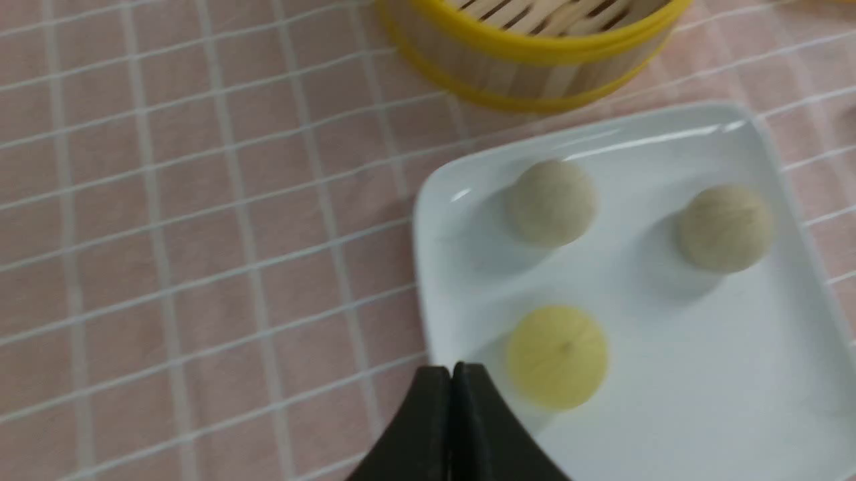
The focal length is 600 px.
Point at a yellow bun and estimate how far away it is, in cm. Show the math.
Pixel: (557, 355)
Opposite edges: (556, 305), (556, 412)
Apparent size = 412 - 305 = 107 px
True size ~ 5.5 cm
Depth = focal length * true size / apparent size = 600 * 5.5 / 107 = 30.8 cm
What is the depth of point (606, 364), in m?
0.32
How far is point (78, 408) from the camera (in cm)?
32.9
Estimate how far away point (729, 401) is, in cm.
35.7
